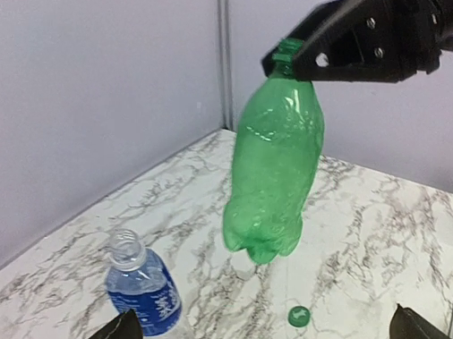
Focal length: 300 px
Input: Does the green bottle have a width larger than 1 in?
Output: Yes
Input: Who is nearer to the camera, the green bottle or the green cap at (298, 317)?
Output: The green bottle
